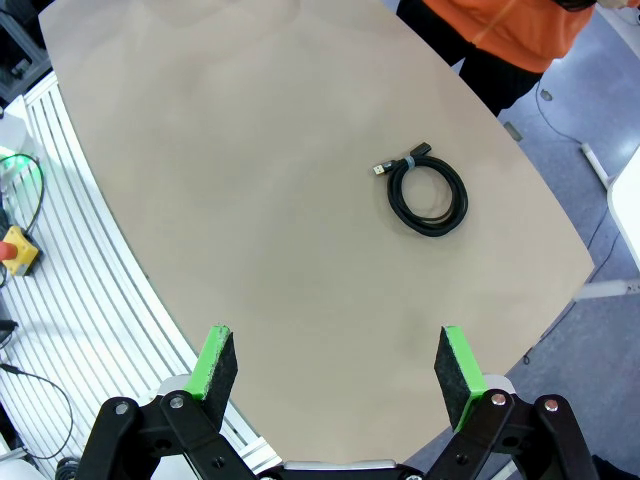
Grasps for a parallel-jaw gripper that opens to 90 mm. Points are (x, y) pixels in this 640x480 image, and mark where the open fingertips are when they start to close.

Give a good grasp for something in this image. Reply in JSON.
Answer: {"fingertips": [[386, 215], [409, 201]]}

